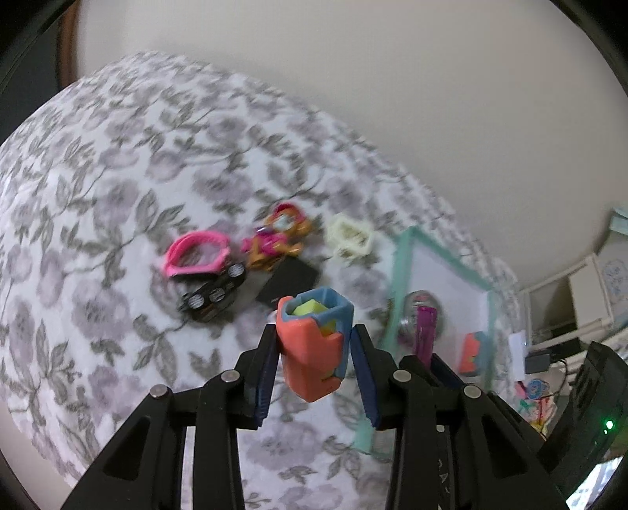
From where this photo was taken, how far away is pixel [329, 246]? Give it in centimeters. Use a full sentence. Pixel [329, 246] sits 28.5 centimeters from the camera.
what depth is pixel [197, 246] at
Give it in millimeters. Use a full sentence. Pixel [197, 246] lies at roughly 222 millimeters from the camera.
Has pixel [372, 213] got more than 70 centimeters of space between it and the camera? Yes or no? No.
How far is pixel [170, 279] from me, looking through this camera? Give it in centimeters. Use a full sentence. In camera coordinates, pixel [170, 279] has a depth of 19.9 centimeters.
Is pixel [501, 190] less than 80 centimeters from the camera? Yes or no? Yes.
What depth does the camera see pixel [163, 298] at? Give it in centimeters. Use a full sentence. From where the picture was taken, pixel [163, 298] is about 19.0 centimeters away.
